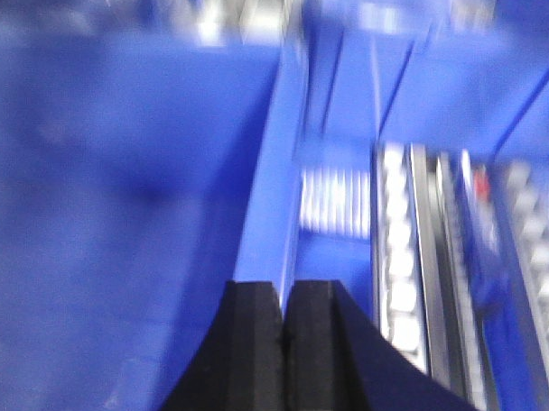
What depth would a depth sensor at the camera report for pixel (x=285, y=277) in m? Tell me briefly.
Close to 0.212 meters.

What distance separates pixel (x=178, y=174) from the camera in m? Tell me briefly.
It's 0.397 meters away.

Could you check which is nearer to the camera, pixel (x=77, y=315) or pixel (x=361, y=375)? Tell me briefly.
Pixel (x=361, y=375) sits closer.

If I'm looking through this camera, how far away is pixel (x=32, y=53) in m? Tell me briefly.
Close to 0.314 meters.

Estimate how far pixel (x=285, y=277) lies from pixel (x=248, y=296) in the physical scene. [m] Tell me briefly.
I'd say 0.106 meters.

